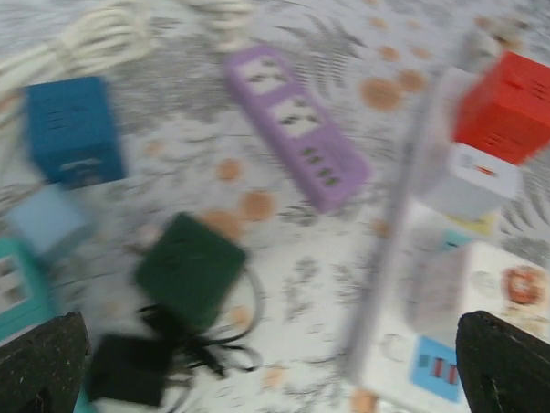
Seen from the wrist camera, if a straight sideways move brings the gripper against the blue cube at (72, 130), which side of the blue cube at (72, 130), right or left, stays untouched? Left.
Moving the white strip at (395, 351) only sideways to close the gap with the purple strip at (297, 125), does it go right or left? Left.
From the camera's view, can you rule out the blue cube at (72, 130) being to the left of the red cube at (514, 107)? No.
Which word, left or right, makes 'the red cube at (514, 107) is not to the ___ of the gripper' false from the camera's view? Right.
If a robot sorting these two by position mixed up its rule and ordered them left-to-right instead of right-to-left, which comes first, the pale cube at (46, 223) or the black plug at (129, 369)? The pale cube.
